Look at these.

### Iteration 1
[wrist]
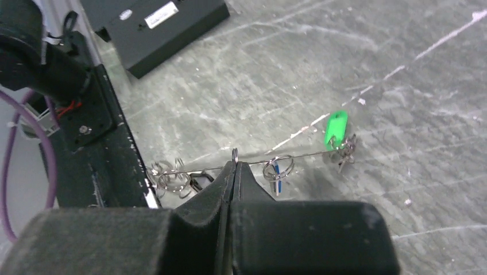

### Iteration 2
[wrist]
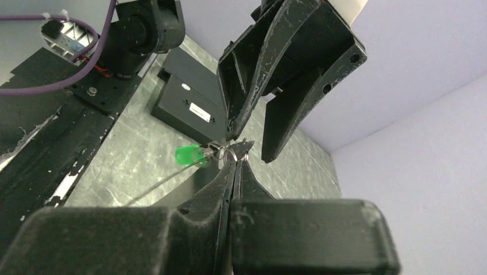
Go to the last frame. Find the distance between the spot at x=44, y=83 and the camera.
Roughly 31.6 cm.

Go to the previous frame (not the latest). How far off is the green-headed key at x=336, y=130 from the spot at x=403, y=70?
Roughly 10.7 cm.

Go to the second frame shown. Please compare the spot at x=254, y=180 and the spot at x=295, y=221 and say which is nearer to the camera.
The spot at x=295, y=221.

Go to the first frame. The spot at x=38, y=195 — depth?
Roughly 32.2 cm.

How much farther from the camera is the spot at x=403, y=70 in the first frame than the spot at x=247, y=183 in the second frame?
16.9 cm.

